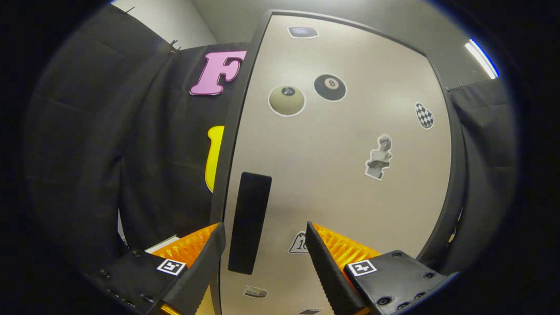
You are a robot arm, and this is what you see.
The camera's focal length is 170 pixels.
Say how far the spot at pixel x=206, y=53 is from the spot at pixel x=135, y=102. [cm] approximately 49.3 cm
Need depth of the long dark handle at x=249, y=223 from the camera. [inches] approximately 6.5 in
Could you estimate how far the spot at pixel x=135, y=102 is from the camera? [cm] approximately 60.3 cm
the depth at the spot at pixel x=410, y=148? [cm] approximately 17.7 cm
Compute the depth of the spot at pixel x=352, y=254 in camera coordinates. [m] approximately 0.085 m
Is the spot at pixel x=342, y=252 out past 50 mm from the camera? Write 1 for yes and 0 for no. 1
